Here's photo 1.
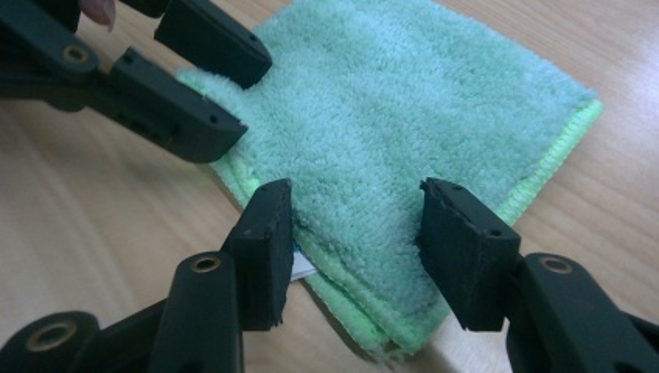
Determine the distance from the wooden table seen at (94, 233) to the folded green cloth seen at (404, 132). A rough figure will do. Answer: 113 millimetres.
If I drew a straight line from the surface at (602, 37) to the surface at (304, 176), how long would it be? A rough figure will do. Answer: 177 millimetres.
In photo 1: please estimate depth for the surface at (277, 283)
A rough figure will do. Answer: 73 millimetres.
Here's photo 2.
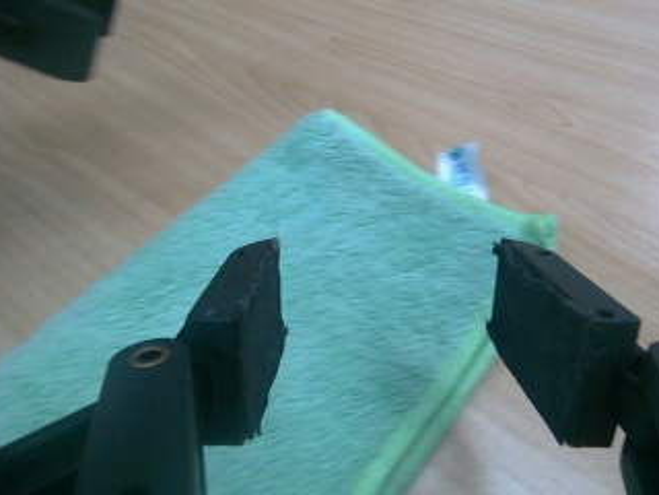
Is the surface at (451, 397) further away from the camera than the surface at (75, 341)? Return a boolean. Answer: False
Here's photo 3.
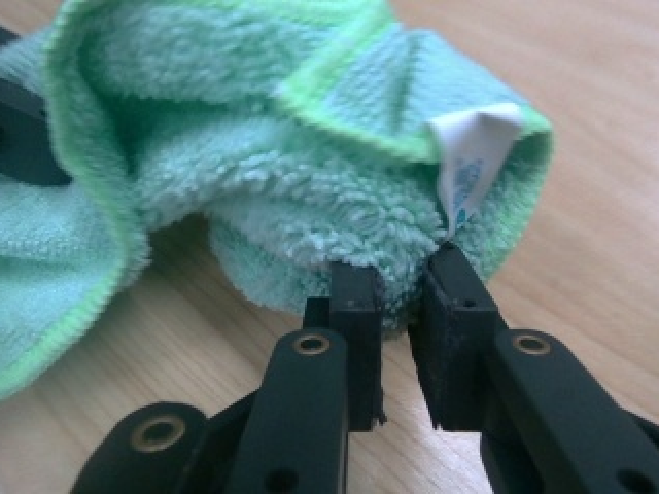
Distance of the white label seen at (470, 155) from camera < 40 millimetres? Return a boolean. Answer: False
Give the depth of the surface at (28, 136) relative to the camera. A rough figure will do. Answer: 96 millimetres.
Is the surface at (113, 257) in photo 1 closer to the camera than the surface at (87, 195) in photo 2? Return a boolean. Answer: True
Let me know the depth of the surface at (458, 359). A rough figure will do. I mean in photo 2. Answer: 143 millimetres.
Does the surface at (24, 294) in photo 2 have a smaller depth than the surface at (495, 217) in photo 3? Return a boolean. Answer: False
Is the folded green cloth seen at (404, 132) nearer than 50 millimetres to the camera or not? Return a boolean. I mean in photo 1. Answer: False
